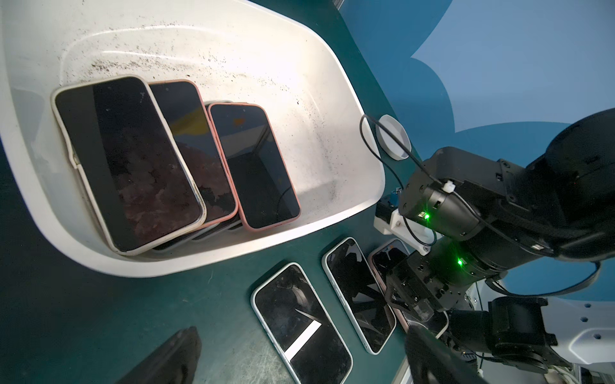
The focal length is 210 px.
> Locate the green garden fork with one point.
Not in frame.
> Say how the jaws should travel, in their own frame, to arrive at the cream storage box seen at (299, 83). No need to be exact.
Left 6 mm, then up 99 mm, then forward 363 mm.
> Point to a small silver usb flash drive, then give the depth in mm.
Not found.
